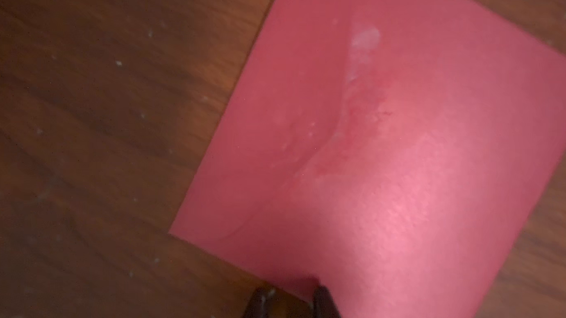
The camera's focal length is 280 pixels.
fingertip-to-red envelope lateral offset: right by 3.1 cm
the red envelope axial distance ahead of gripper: 2.3 cm
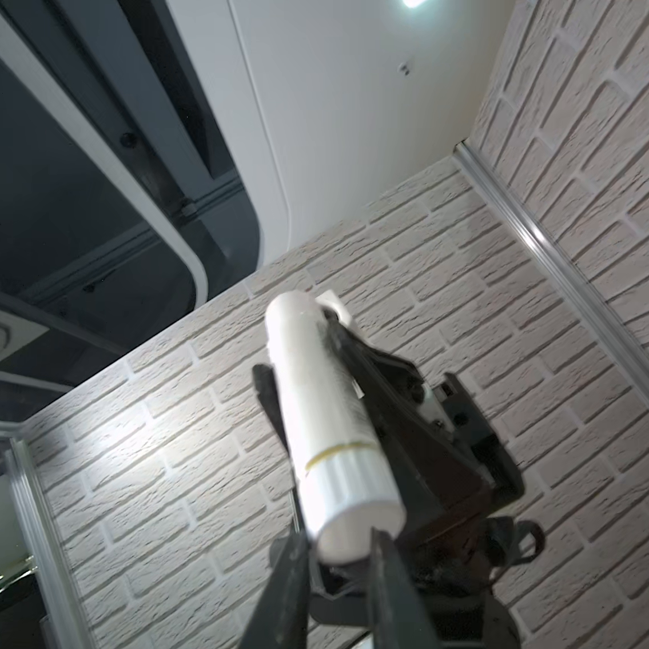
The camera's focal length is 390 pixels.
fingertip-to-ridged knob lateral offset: right by 0.1 cm
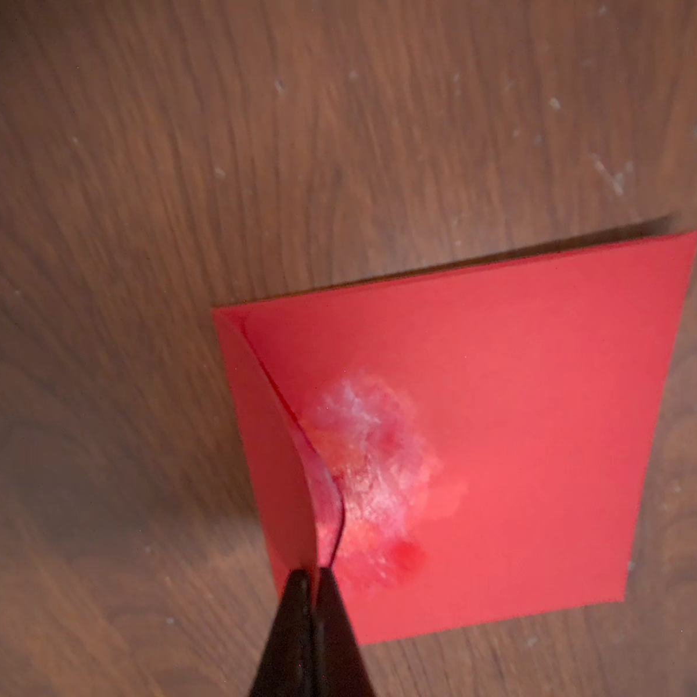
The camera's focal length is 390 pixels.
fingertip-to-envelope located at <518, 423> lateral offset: right by 5.5 cm
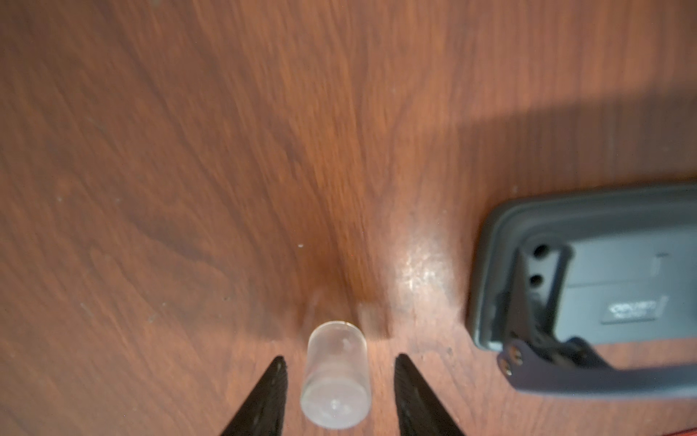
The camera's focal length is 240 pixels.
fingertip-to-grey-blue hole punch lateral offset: right by 9.7 cm
